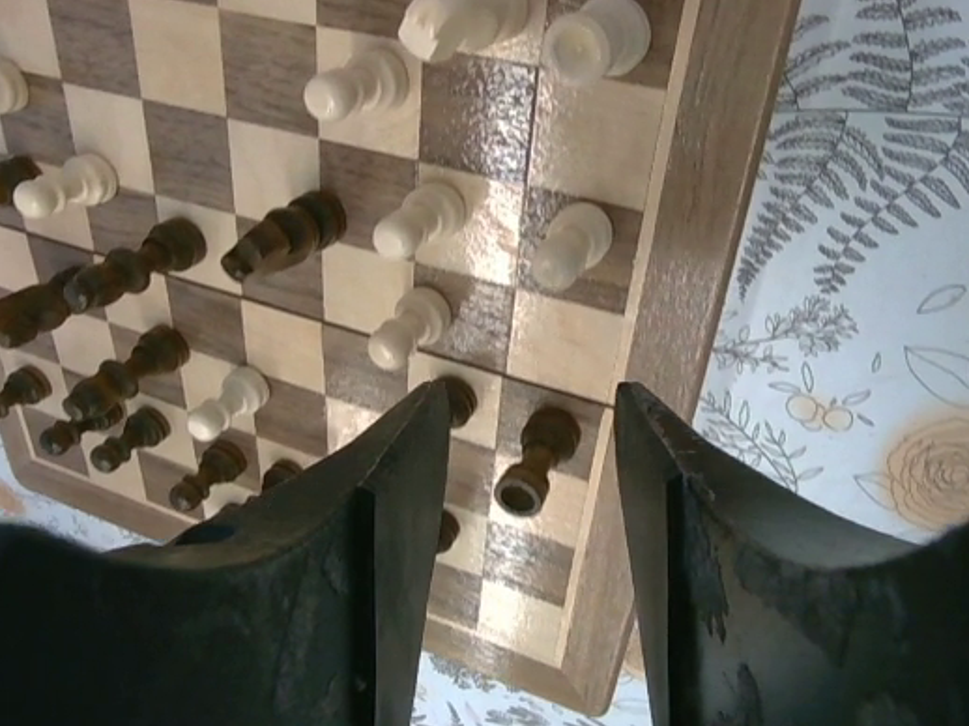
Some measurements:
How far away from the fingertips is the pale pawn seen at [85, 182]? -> 16.8 centimeters from the fingertips.
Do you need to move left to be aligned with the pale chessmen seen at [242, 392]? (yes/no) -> yes
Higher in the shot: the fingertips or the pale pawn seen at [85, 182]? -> In the shot, the pale pawn seen at [85, 182] appears higher than the fingertips.
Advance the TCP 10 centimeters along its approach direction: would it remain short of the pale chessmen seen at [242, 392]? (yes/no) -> no
